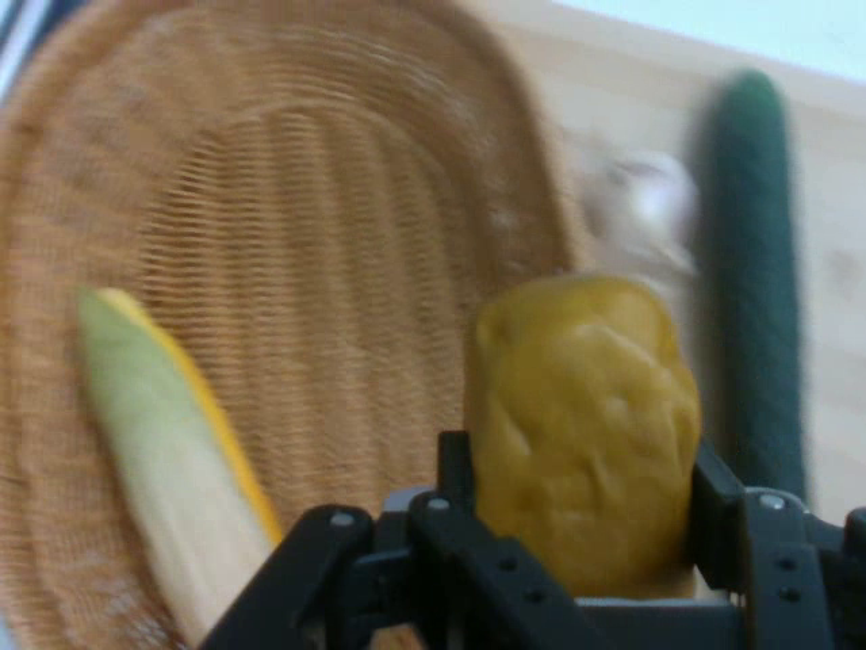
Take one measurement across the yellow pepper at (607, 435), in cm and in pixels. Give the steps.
True size ≈ 4.4 cm
Edges: (469, 429), (698, 440)
Apparent size = √((698 - 469)² + (440 - 429)²) = 229 px
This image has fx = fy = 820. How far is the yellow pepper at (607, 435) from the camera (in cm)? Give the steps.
Depth = focal length · true size / apparent size = 820 · 4.4 / 229 = 15.8 cm
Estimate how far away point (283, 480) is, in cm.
38.3
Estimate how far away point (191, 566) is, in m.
0.333
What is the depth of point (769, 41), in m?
0.421
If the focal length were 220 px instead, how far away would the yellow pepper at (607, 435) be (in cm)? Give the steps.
Depth = focal length · true size / apparent size = 220 · 4.4 / 229 = 4.2 cm
